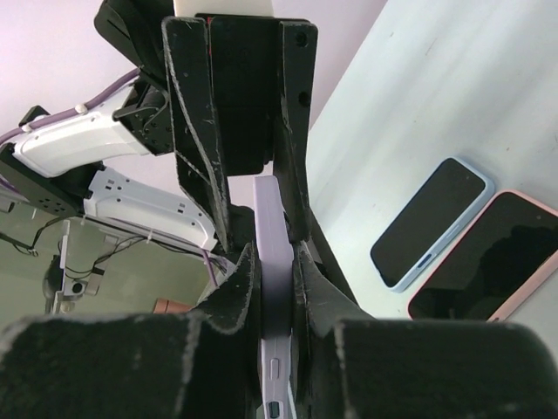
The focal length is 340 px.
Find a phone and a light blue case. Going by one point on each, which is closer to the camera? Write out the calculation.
Phone: pixel (504, 257), depth ≈ 27.0 cm
Light blue case: pixel (489, 191), depth ≈ 30.9 cm
Depths: 27.0 < 30.9
Closer to the camera: phone
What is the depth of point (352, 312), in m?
0.077
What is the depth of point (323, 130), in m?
0.716
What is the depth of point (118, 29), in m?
0.252
